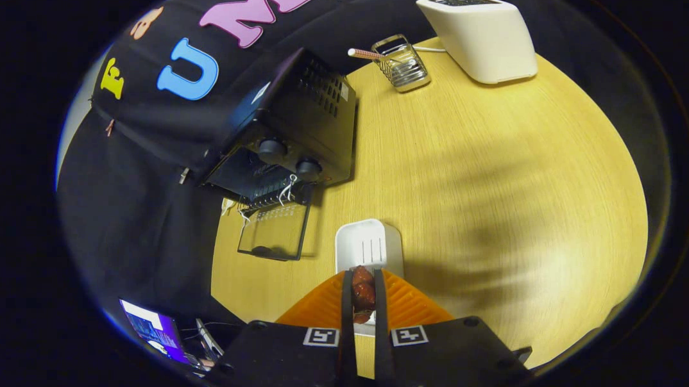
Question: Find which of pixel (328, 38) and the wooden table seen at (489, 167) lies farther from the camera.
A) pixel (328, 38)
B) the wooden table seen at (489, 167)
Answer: A

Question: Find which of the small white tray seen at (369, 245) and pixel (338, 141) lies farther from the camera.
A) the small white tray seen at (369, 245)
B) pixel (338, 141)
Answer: B

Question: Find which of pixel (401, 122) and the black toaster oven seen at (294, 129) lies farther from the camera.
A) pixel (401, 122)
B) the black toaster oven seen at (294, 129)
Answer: A

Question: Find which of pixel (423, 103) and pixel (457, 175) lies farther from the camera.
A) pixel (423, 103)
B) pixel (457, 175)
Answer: A

